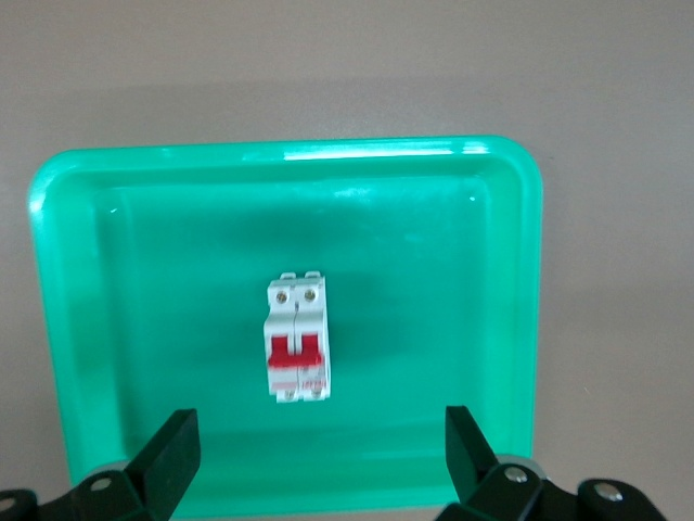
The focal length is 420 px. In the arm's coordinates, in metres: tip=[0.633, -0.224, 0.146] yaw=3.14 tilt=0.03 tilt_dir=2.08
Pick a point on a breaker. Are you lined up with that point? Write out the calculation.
Breaker: at (297, 350)
Going straight down, the gripper lands at: (327, 341)
Error right in the image ~ -0.017 m
Error up in the image ~ -0.003 m
Image right, in the arm's axes = (cos(yaw), sin(yaw)) = (cos(3.14), sin(3.14)) = (-1.000, 0.002)
Image up, in the arm's axes = (-sin(yaw), cos(yaw)) = (-0.002, -1.000)
Move = error right * image right + error up * image up = -0.017 * (-1.000, 0.002) + (-0.003) * (-0.002, -1.000) = (0.017, 0.003) m
Goal = tip + move = (0.633, -0.224) + (0.017, 0.003) = (0.650, -0.221) m
Distance to move = sqrt(0.017**2 + 0.003**2) = 0.017 m
Lined up (within 0.02 m)? 0.017 < 0.02, so yes
